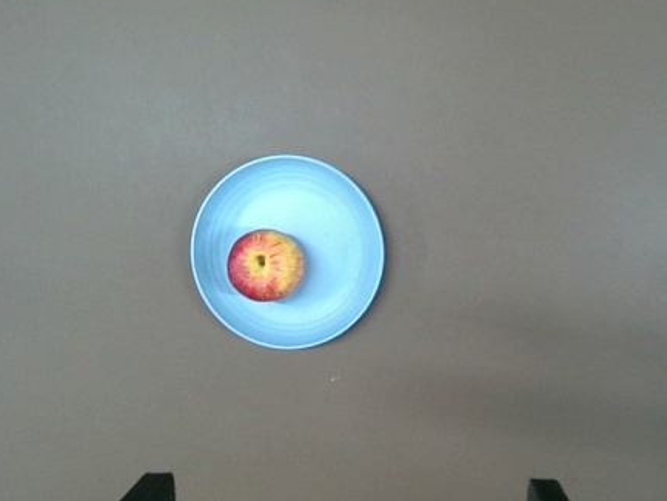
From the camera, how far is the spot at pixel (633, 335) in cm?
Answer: 61.1
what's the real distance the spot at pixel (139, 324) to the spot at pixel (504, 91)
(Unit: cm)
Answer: 46.1
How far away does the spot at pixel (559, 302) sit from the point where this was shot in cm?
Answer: 61.7
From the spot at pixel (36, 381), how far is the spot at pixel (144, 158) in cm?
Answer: 27.6
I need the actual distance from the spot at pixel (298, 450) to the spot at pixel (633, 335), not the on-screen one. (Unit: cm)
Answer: 38.8
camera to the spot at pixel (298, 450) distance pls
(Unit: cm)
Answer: 65.5
